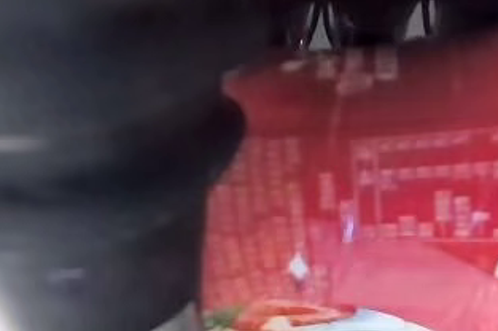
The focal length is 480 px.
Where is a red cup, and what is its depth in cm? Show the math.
Pixel: (416, 199)
Edge pixels: (396, 315), (414, 42)
Size in the image = sqrt((414 - 396)**2 + (315 - 42)**2) = 274 px
Real size ~ 4.8 cm
Depth = focal length * real size / size in the image = 480 * 4.8 / 274 = 8.4 cm
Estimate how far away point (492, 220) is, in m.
0.077
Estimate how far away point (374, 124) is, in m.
0.081
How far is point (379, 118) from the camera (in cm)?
8.1
